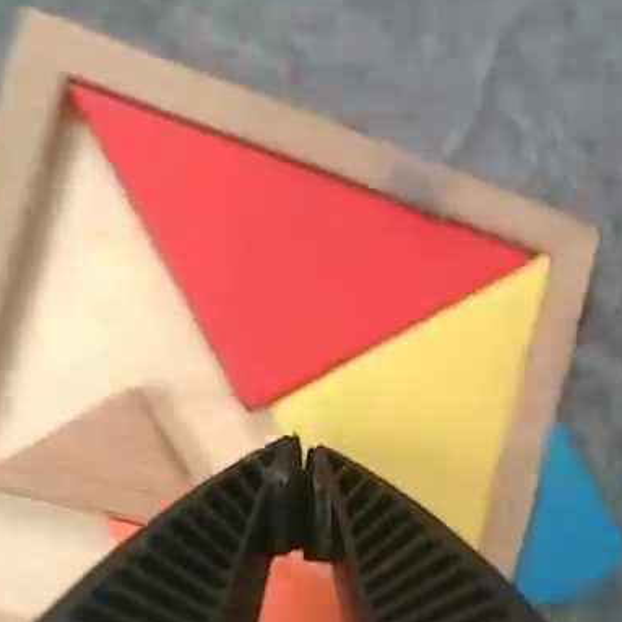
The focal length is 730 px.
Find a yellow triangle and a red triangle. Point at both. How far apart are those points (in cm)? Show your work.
Yellow triangle: pixel (419, 408), depth ≈ 14.9 cm
Red triangle: pixel (301, 267), depth ≈ 14.5 cm
Gap across the image ≈ 3.7 cm
Depth gap = 14.9 - 14.5 = 0.4 cm
Distance = √(gap across the image² + depth gap²) = √(3.7² + 0.4²) = 3.7 cm
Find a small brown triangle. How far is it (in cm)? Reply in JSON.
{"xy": [109, 462], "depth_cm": 14.2}
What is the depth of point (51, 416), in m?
0.143
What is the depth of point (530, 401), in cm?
15.4
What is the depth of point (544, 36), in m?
0.166
